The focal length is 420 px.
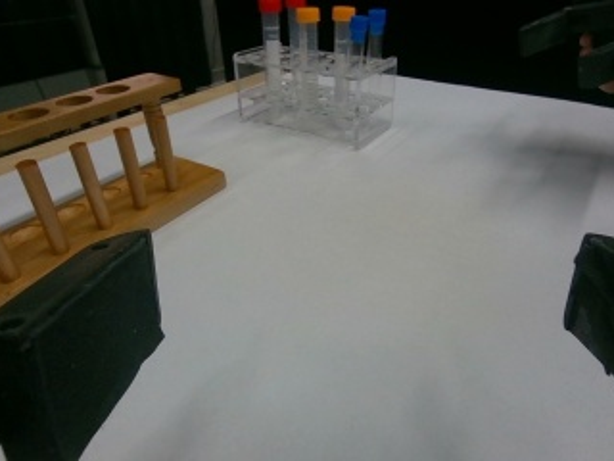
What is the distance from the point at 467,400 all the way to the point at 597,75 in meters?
0.237

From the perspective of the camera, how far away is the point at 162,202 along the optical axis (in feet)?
0.996

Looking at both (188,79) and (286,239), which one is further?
(188,79)

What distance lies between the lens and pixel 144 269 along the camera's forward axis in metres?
0.081

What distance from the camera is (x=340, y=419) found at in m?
0.177

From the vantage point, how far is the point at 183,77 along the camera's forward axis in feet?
8.252

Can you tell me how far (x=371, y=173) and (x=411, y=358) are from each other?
0.202 metres

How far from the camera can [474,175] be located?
0.362 meters

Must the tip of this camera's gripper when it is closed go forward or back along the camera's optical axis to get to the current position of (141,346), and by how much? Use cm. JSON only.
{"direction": "back", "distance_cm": 3.2}

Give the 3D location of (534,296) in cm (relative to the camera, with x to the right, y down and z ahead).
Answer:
(13.1, 3.8, 23.4)

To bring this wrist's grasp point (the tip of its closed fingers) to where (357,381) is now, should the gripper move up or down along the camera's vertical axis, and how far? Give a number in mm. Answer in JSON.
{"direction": "down", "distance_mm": 64}

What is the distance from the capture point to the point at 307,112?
0.437 metres

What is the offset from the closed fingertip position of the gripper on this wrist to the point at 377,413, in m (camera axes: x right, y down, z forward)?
(0.016, 0.073, 0.066)

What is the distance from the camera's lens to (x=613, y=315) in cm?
7.3

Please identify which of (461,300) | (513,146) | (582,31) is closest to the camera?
(461,300)

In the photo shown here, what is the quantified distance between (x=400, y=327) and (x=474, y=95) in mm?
445

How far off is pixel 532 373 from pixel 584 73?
8.14 inches

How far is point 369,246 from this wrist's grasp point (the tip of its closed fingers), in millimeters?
169

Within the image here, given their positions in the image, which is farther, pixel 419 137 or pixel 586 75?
pixel 419 137

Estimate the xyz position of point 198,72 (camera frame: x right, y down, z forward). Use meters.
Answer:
(-0.668, -0.980, 2.588)

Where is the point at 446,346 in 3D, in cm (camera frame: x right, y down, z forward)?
(7.0, 5.9, 20.7)

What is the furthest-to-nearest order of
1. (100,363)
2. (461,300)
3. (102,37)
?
(102,37) > (461,300) > (100,363)

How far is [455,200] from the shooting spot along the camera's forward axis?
0.327 meters

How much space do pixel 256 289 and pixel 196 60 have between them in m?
2.618

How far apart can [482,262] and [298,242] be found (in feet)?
0.397

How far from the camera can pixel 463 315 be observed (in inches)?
8.82

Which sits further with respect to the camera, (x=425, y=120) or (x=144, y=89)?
(x=425, y=120)
